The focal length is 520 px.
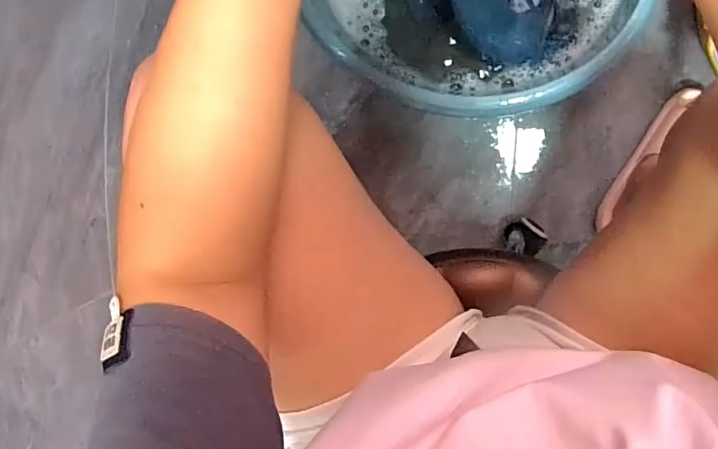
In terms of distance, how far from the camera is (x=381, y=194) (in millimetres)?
774

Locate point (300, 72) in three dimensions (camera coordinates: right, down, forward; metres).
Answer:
(-0.091, -0.219, 0.741)

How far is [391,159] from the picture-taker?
2.502 ft

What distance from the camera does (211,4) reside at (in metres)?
0.221

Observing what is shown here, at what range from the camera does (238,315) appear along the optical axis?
0.282 metres

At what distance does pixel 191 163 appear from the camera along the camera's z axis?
24.5cm

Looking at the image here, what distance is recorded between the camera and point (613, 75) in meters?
0.669

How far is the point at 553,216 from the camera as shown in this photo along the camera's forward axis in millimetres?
714

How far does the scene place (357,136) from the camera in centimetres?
76.2

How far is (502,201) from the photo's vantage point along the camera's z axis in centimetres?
72.8

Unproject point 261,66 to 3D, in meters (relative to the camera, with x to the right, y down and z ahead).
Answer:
(-0.049, -0.075, 0.242)

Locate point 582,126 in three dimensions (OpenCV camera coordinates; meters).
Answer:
(0.322, -0.140, 0.693)
